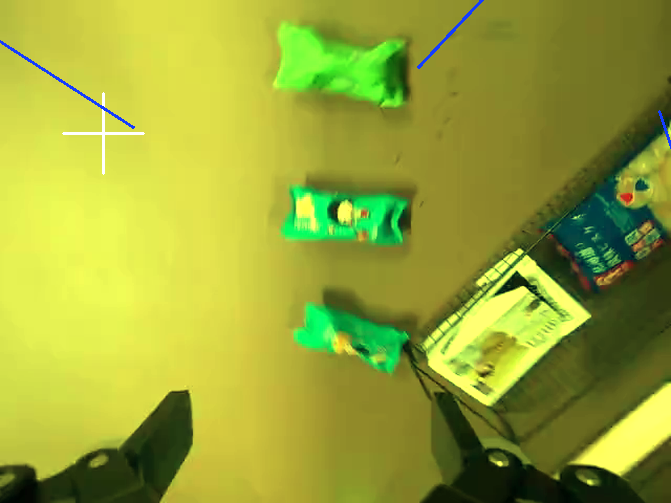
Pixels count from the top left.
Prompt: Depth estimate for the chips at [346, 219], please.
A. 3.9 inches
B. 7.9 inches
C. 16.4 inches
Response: C. 16.4 inches

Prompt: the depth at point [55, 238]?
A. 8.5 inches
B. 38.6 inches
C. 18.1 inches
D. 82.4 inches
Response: C. 18.1 inches

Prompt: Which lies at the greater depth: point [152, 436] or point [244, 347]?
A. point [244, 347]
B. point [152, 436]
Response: A. point [244, 347]

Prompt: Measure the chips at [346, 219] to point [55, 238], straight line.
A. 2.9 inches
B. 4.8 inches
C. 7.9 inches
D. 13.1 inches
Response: D. 13.1 inches

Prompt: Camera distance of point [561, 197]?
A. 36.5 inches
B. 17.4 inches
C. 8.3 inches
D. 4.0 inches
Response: B. 17.4 inches

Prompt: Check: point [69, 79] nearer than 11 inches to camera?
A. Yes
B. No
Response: B. No

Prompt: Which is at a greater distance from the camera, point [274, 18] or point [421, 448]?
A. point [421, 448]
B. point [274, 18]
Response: A. point [421, 448]

